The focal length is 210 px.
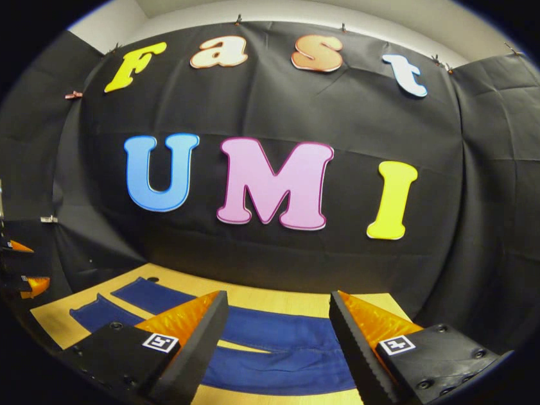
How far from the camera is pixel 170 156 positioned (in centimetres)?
69.8

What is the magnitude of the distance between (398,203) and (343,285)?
42.1 cm

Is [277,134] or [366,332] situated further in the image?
[277,134]

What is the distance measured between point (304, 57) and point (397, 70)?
1.403 feet

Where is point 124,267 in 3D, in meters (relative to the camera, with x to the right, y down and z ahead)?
(-0.734, 0.361, 0.787)

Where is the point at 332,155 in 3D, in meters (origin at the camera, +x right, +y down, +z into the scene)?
(0.202, -0.177, 0.633)

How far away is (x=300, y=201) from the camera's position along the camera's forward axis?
0.658 metres

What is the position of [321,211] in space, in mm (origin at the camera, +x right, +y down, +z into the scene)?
(170, 34, 663)

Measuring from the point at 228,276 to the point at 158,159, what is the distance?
59.5cm

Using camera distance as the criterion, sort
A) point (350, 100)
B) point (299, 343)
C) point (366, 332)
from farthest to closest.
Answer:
point (350, 100) > point (299, 343) > point (366, 332)

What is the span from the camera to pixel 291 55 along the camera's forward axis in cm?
64.4

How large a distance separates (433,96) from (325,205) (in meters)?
0.792

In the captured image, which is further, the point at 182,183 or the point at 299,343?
the point at 182,183

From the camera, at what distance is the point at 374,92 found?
0.614 m

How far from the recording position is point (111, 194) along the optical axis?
0.686 metres

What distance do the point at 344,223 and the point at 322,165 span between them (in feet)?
0.779

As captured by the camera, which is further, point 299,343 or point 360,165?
point 360,165

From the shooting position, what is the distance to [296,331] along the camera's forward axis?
49.3 centimetres

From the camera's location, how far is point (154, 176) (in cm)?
70.9

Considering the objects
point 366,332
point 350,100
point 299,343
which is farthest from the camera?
point 350,100

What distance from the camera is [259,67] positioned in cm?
64.5

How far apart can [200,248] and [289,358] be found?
1.781 feet

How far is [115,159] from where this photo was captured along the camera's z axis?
65.6 centimetres
